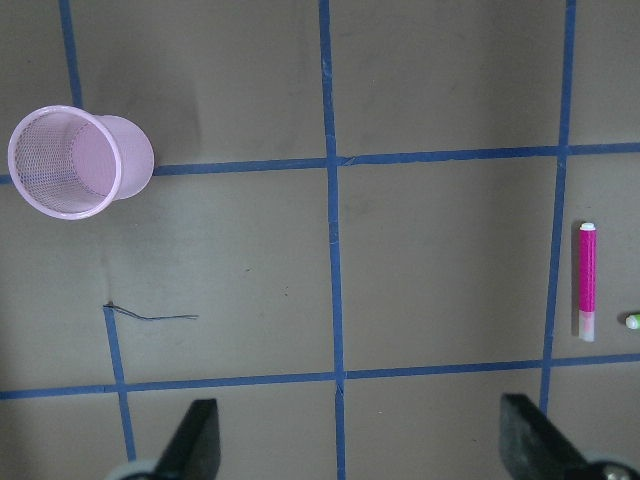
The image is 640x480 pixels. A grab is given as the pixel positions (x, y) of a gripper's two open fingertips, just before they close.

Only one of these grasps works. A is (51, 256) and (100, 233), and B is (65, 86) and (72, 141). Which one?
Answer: B

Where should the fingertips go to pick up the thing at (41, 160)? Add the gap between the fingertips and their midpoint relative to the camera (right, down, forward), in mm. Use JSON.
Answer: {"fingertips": [[106, 106], [121, 212]], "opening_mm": 90, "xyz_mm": [-182, -65, 396]}

